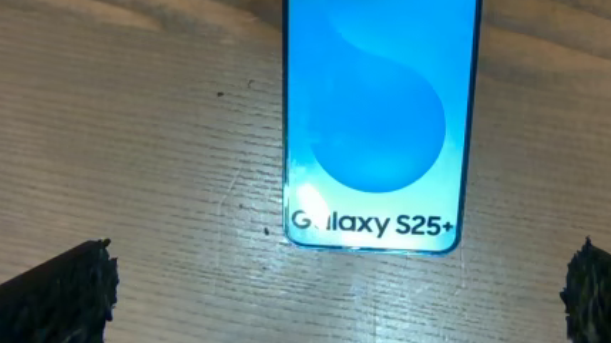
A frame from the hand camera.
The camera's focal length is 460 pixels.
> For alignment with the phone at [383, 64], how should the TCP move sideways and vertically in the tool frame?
15 mm right; 8 mm up
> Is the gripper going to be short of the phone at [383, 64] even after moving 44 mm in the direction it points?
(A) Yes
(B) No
A
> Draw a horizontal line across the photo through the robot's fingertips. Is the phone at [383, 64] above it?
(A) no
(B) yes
B
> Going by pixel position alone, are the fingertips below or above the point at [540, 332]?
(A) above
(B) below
A
